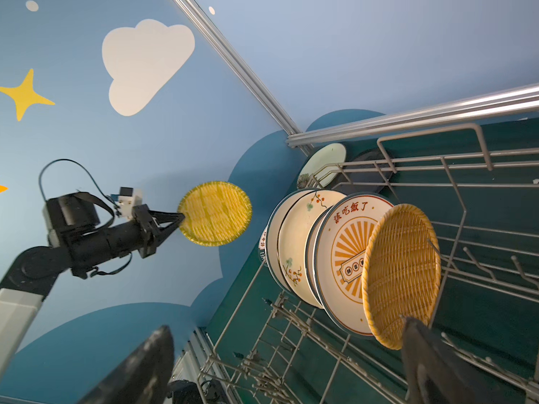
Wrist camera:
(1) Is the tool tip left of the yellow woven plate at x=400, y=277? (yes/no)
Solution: Yes.
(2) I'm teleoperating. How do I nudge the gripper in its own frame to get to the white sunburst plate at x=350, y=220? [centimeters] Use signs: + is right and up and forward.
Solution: +11, -11, +26
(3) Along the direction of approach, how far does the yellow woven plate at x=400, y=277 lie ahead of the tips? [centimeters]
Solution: 19
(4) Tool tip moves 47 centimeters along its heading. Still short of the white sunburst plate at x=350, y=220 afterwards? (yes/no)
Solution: No.
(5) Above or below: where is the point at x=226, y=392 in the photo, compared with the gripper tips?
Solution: Below.
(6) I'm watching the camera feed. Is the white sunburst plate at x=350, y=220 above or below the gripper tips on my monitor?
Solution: Above.
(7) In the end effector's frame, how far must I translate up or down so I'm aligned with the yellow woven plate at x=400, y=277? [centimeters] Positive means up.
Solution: -16
